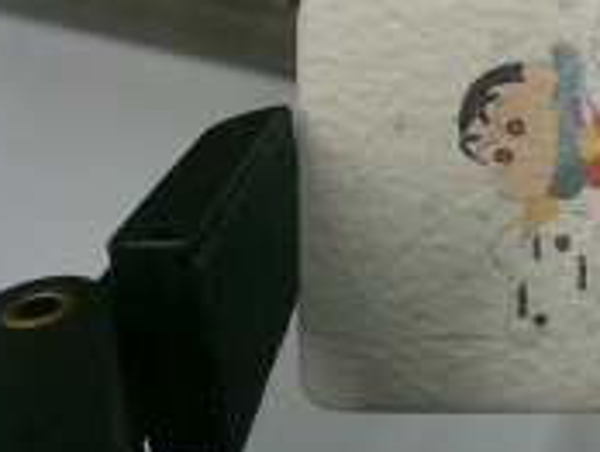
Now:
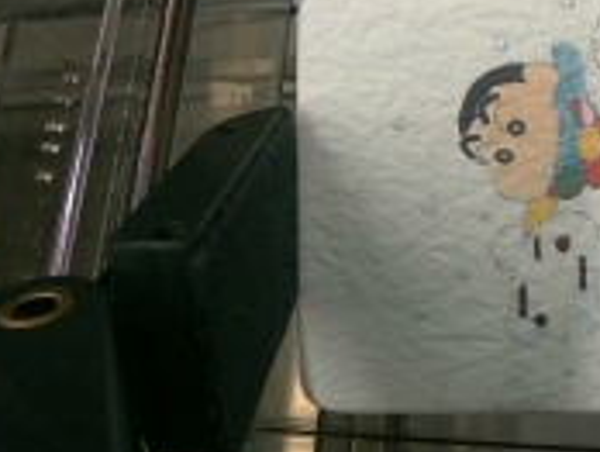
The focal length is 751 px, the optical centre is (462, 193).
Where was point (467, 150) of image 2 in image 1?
moved
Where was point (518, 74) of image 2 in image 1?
moved
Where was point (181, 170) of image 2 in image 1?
on the gripper
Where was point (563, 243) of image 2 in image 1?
moved
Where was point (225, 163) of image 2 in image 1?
on the gripper
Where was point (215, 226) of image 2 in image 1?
on the gripper
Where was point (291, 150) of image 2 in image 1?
on the gripper
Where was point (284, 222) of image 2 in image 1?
on the gripper
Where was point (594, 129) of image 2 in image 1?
moved
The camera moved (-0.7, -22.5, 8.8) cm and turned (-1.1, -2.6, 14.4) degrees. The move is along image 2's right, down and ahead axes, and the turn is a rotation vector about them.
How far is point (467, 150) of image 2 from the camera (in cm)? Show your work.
In image 1: it moved, so can't triangulate
Estimated depth ≈ 9.7 cm
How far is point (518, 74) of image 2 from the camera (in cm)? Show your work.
In image 1: it moved, so can't triangulate
Estimated depth ≈ 9.6 cm
